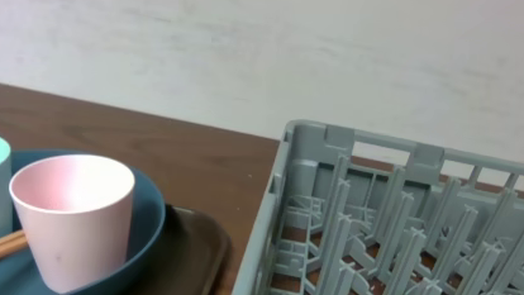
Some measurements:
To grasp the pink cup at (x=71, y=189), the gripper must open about 3 inches.
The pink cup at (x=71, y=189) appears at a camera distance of 12 inches.
